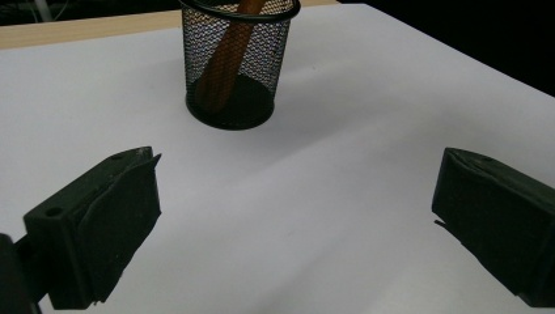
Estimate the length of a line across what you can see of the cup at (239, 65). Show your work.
Actual size: about 7.5 cm
Opposite edges: (185, 65), (280, 65)
Size in the image = 280 - 185 = 95 px
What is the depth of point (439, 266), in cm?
19.1
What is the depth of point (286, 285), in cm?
16.5
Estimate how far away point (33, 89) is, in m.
0.238
